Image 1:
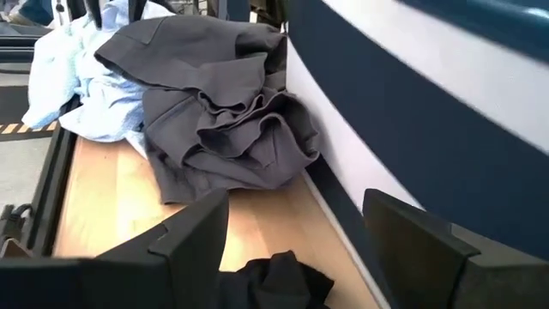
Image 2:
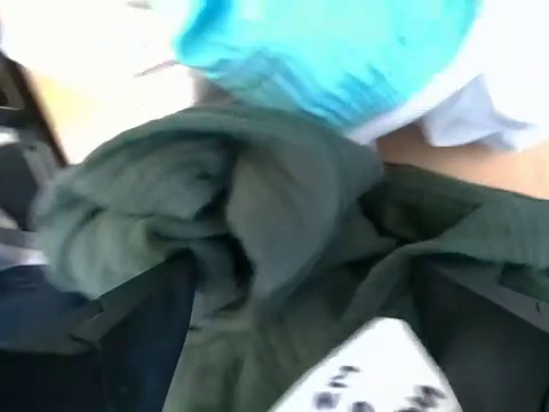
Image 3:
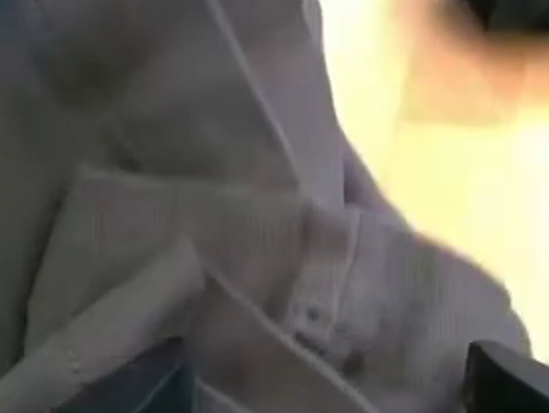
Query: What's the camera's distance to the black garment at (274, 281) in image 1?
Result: 0.230 metres
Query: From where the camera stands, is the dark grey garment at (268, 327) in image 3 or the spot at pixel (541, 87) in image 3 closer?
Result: the dark grey garment at (268, 327) in image 3
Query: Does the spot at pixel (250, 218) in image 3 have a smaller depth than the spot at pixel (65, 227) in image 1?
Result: yep
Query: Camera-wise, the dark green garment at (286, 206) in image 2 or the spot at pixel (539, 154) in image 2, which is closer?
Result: the dark green garment at (286, 206) in image 2
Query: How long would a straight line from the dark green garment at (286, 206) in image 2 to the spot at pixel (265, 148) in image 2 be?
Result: 0.017 metres
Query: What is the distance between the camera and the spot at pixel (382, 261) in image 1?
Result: 0.093 metres
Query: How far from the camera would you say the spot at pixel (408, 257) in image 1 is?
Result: 0.078 metres
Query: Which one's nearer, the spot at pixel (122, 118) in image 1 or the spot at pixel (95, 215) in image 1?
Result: the spot at pixel (95, 215) in image 1
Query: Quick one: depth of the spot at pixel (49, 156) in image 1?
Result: 0.338 metres
